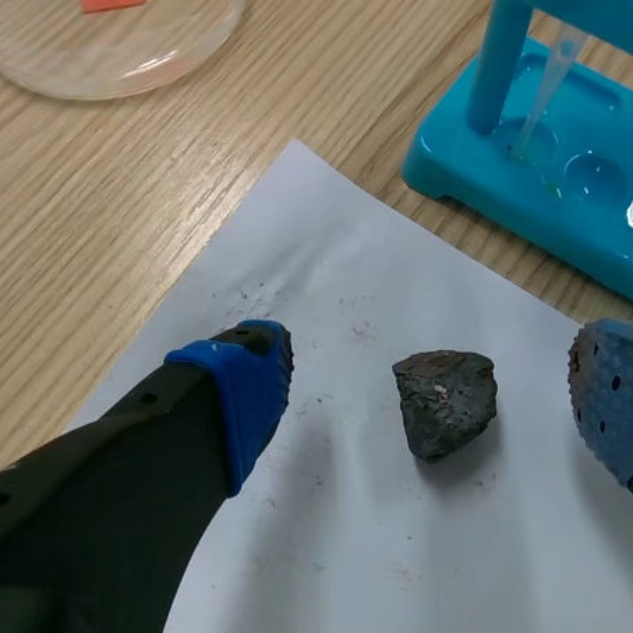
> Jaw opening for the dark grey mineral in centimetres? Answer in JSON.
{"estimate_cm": 2.1}
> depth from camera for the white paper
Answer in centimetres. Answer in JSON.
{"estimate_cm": 12.3}
